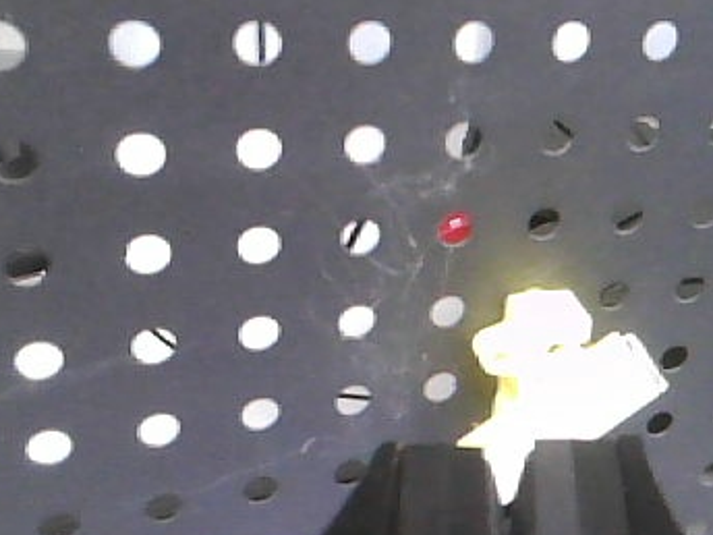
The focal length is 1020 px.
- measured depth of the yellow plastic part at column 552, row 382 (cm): 18
